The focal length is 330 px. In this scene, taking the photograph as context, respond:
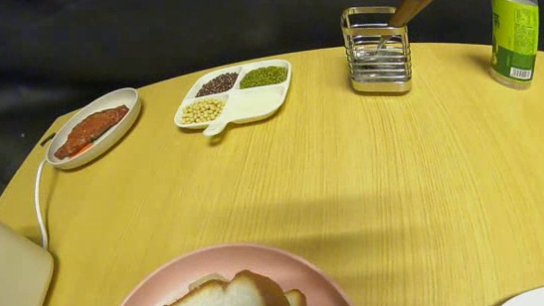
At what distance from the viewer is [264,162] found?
348 millimetres

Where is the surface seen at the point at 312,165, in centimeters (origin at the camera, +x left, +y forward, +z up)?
(-4.1, 32.4, -1.3)

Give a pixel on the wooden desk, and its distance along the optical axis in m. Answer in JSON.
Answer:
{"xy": [404, 189], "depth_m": 0.270}

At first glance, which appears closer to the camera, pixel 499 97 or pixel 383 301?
pixel 383 301

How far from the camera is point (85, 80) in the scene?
0.684 metres

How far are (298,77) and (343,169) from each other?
230 mm

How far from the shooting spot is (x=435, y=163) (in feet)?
0.931

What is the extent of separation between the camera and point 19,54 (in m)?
0.602

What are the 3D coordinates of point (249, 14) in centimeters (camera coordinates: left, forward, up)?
(3.7, 55.1, 29.7)

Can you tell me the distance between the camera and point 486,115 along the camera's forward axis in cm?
32.0

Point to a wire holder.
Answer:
[377, 50]

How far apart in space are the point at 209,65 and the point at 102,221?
425mm

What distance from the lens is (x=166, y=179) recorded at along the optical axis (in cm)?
37.4

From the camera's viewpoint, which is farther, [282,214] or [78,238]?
[78,238]

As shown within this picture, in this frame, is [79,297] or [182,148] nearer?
[79,297]

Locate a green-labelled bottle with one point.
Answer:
[514,25]

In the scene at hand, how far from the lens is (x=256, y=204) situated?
30.1cm

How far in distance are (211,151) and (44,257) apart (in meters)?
0.247

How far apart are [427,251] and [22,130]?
1091 millimetres

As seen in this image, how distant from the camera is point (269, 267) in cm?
22.1
